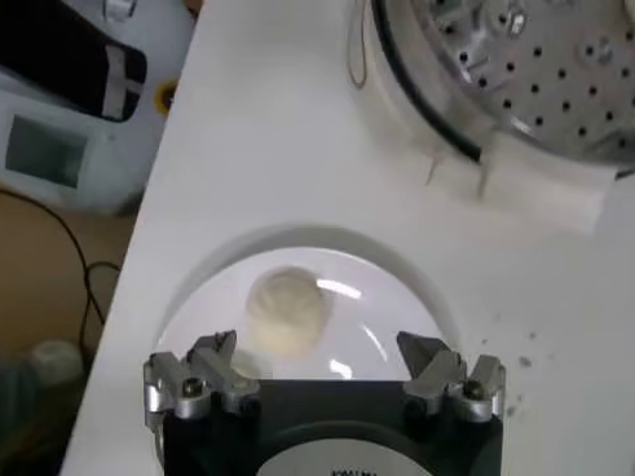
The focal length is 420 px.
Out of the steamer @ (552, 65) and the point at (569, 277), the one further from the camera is the point at (569, 277).
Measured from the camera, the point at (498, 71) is 32.3 centimetres away.
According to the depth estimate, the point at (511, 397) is 46.9 centimetres from the camera.
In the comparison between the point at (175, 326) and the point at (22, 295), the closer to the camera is the point at (175, 326).
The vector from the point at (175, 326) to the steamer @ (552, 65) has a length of 39.4 centimetres.
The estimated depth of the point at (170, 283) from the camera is 43.2 centimetres.
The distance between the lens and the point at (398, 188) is 46.0 centimetres.
